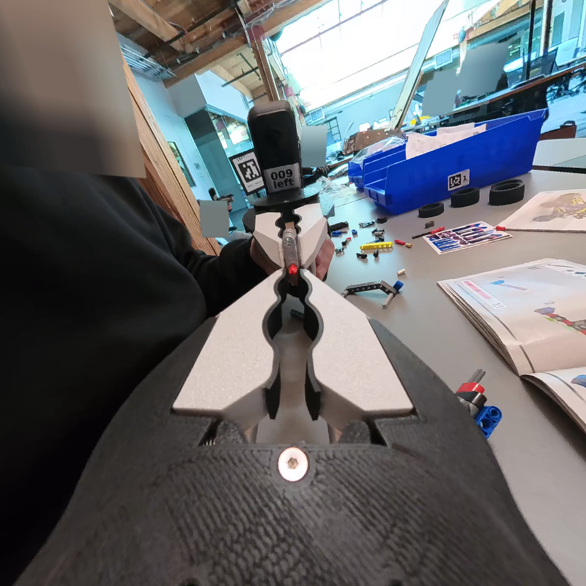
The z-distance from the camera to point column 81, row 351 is 184mm.
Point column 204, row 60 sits 4265mm from the camera.
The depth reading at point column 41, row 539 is 146mm.
